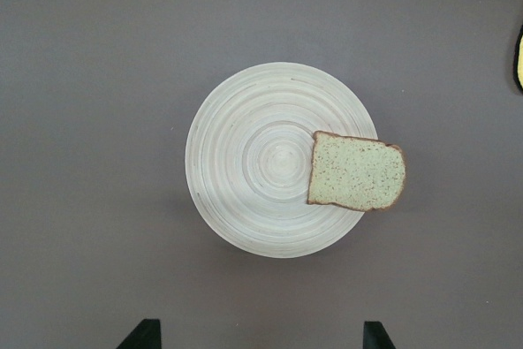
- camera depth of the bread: 51.6cm
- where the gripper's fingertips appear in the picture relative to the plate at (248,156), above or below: below
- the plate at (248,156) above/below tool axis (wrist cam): up: 9.4cm
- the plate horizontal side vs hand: left
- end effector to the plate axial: 39.4cm
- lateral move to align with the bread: right: 11.9cm
